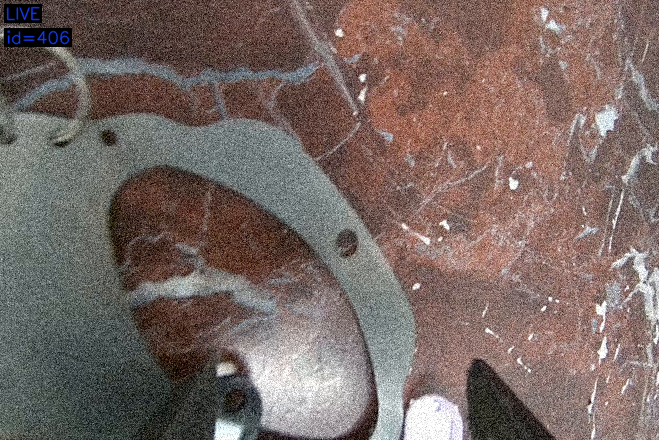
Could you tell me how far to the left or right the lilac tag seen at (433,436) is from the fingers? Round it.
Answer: Right: 4 cm
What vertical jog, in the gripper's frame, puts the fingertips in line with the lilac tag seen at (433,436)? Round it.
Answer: Down: 6 cm
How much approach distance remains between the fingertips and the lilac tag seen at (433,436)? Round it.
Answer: 2 cm
